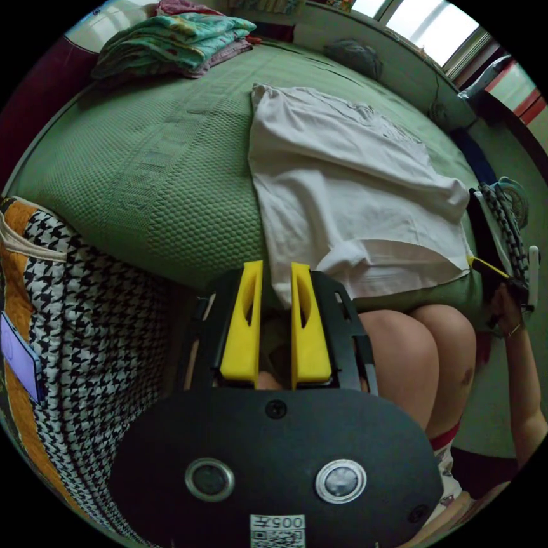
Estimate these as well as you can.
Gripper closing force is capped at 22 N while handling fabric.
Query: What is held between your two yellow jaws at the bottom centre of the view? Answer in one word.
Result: Nothing
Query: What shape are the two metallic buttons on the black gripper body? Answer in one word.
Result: Round
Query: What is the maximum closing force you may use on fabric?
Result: 22 N
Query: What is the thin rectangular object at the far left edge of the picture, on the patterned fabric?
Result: A smartphone
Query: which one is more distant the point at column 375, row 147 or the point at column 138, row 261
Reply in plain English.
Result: The point at column 375, row 147 is deeper.
